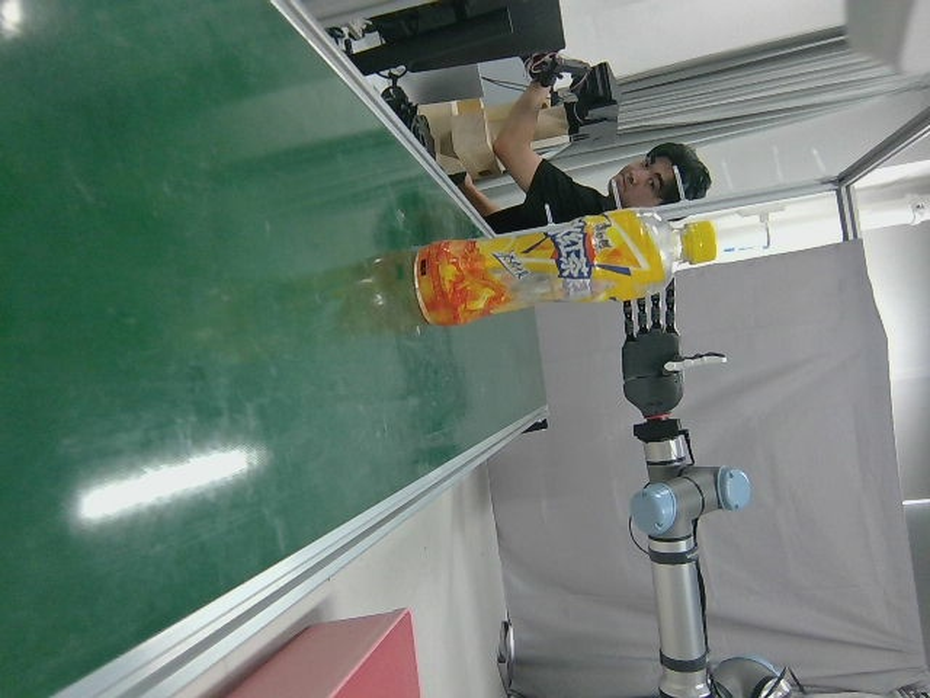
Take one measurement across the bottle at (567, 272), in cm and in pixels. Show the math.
Actual size: about 5.8 cm
Endpoints: (560, 224), (571, 299)
Apparent size = sqrt((571 - 560)^2 + (299 - 224)^2) = 76 px
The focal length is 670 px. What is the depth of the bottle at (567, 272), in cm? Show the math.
Distance = focal length * actual size / apparent size = 670 * 5.8 / 76 = 51.1 cm
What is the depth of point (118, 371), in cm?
18.5
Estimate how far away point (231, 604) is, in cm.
22.6
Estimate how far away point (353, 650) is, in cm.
58.2
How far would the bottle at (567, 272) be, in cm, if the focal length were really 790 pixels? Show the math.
Distance = focal length * actual size / apparent size = 790 * 5.8 / 76 = 60.3 cm
